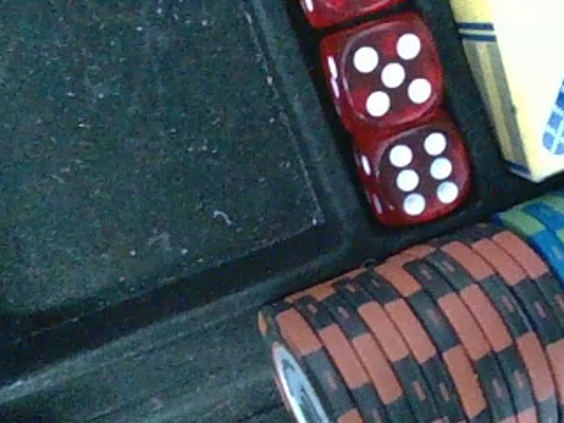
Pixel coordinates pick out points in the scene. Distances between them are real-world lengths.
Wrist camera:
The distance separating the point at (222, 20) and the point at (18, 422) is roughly 8.0 cm.
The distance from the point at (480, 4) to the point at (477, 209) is 3.4 cm.
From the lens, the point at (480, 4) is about 10.0 cm away.
